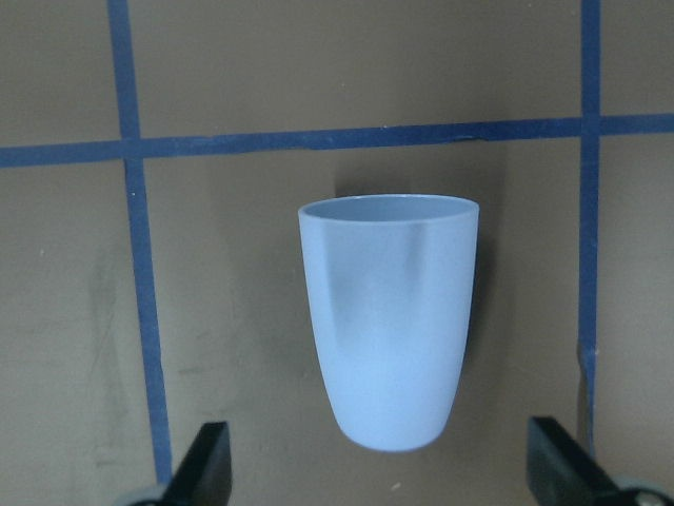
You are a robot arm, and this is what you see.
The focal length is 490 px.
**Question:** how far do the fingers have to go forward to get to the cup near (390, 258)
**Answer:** Around 2.8 centimeters to go.

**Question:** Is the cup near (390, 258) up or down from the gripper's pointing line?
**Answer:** Go up.

